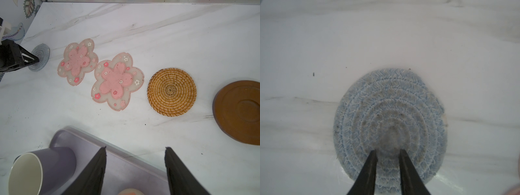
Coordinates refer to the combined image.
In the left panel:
What lateral correction lines the TCP up with the dark brown disc at column 251, row 112 (inches)? Answer in JSON. Count left as positive. Answer: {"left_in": -8.3}
Estimate how much forward motion is left before the fingertips draw level with the dark brown disc at column 251, row 112. Use inches. Answer in JSON. Answer: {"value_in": 4.1}
